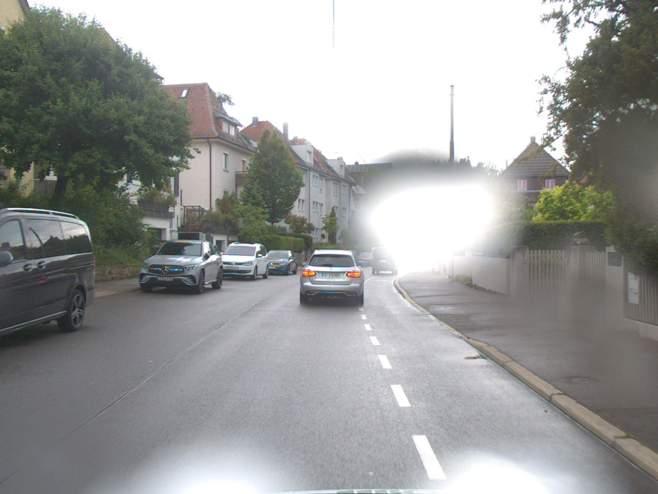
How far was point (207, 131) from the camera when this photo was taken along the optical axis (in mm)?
54123

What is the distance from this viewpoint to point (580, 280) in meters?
12.6

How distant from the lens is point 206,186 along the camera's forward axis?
178ft

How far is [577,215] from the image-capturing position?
75.8ft

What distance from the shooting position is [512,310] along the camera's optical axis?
48.6ft

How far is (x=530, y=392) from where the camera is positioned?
6.86m

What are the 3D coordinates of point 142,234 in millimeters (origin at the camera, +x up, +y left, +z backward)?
(566, 8523, -30646)

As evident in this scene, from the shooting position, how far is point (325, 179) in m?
80.0

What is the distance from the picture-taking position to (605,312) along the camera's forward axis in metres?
11.8

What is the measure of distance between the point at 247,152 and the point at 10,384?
55.2 m

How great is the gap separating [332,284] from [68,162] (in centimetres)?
988

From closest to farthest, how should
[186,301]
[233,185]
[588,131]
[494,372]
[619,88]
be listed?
[494,372] < [619,88] < [588,131] < [186,301] < [233,185]

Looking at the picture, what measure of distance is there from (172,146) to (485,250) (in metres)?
12.8

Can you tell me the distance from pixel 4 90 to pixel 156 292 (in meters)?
7.62

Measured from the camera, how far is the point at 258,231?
52298 millimetres

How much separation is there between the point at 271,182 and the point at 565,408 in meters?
50.8

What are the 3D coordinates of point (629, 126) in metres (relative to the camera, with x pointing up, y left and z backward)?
(1.85, -4.83, -10.52)

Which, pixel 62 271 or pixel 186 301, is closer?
pixel 62 271

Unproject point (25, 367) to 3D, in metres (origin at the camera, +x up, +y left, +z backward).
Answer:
(-1.35, 3.58, -7.99)

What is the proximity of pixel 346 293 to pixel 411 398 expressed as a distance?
10582 millimetres

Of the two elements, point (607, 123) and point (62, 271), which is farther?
point (62, 271)

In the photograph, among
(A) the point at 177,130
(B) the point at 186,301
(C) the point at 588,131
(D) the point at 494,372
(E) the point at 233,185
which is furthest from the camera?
(E) the point at 233,185
